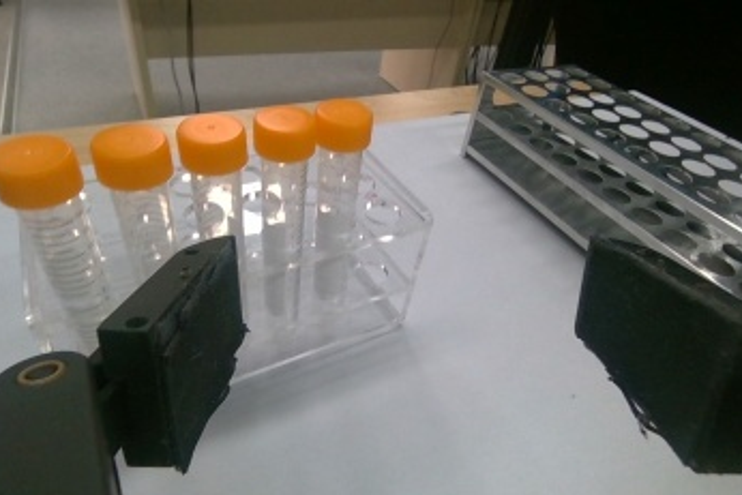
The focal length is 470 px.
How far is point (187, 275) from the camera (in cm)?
8.0
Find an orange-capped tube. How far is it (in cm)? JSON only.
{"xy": [129, 146], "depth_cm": 13.1}
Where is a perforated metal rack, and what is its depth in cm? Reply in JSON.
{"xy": [571, 166], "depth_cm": 32.0}
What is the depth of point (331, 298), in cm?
21.0
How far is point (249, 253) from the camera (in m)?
0.179
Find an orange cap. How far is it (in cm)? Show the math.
Location: (33, 168)
Opposite edges: (22, 137), (45, 206)
Size in pixels = √((45 - 22)² + (206 - 137)²) = 73 px
Physical size ≈ 2.0 cm
Depth = focal length × physical size / size in pixels = 470 × 2.0 / 73 = 12.9 cm
